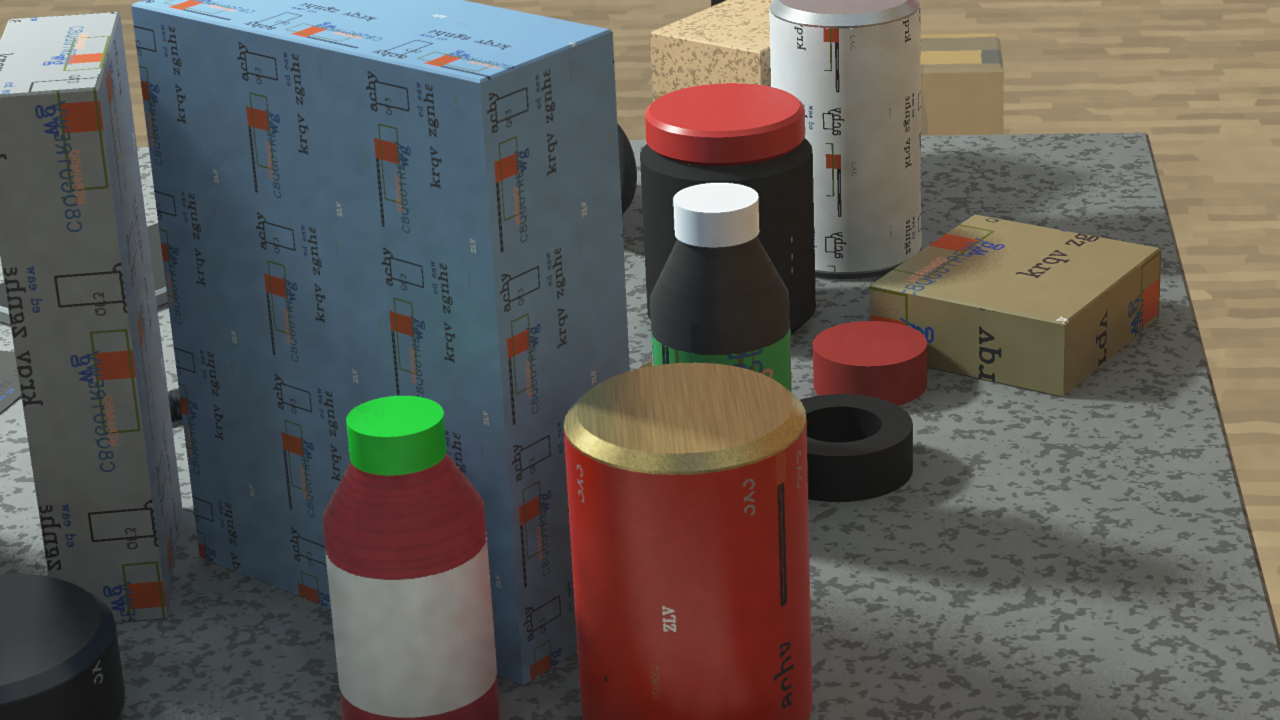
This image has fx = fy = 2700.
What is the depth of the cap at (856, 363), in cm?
107.5
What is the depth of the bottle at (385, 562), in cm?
83.9
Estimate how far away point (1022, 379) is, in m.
1.08
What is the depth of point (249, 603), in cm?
95.1
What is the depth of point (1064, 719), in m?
0.86
